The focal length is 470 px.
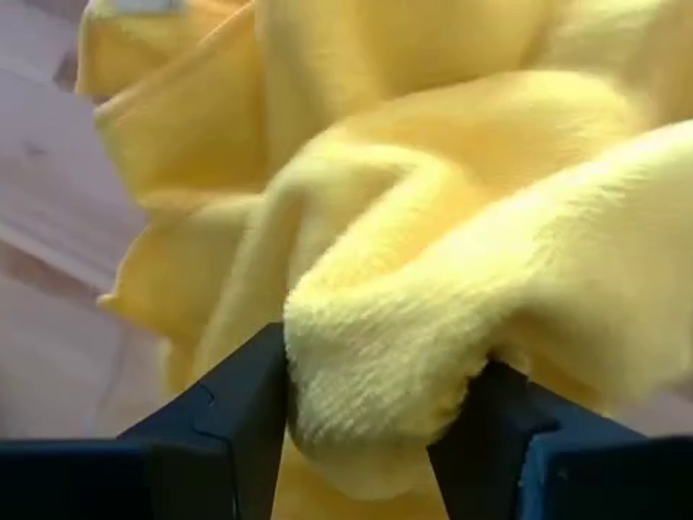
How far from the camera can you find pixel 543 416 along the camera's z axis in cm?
6.6

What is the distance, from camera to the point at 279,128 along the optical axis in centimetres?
14.5

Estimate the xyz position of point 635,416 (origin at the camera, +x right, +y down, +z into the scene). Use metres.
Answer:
(0.149, 0.081, 0.254)

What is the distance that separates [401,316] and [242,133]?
0.098 metres

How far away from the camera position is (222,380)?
7.3 centimetres

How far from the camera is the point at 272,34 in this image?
0.133 m

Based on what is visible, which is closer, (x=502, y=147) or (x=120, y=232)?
(x=502, y=147)

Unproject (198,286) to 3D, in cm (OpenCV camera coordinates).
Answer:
(-5.0, 0.9, 15.5)

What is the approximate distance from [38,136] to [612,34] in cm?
26.2

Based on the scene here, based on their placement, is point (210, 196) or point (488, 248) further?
point (210, 196)

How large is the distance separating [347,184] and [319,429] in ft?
0.177

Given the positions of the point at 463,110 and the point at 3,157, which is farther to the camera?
the point at 3,157

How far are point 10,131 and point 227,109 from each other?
0.173 m

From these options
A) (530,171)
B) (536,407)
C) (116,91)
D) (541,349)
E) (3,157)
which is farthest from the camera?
(3,157)

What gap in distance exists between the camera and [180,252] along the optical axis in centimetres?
15.5

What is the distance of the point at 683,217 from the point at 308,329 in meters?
0.072

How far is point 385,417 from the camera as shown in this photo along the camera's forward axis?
0.080m

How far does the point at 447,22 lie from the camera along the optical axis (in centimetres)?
13.3

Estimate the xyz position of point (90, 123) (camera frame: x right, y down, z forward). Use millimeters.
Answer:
(-139, -74, 242)

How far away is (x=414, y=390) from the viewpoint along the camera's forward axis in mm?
79

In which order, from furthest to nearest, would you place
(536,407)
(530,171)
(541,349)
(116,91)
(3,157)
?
(3,157)
(116,91)
(530,171)
(541,349)
(536,407)

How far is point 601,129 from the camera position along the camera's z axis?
0.114m

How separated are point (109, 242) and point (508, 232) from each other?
0.724ft
